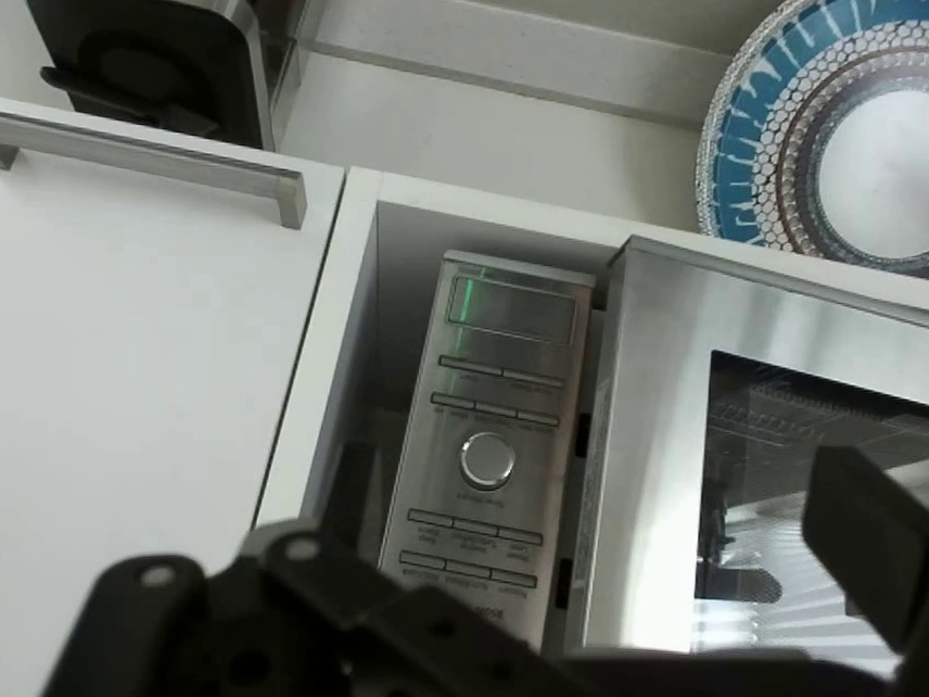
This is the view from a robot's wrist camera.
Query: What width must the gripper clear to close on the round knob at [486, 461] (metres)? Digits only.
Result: 0.029
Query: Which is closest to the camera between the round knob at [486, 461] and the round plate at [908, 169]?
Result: round knob
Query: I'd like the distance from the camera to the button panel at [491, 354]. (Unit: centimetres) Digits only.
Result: 41.7
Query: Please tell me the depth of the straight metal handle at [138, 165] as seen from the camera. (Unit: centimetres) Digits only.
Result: 39.9
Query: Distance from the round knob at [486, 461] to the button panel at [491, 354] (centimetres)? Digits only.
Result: 5.9
